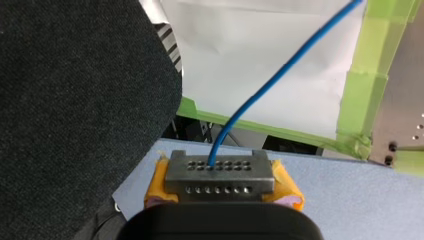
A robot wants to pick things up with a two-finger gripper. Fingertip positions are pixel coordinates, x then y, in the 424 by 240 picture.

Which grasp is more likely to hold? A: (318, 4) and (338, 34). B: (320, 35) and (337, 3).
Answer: A

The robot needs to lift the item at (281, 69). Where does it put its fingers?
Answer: [[237, 103], [345, 33]]

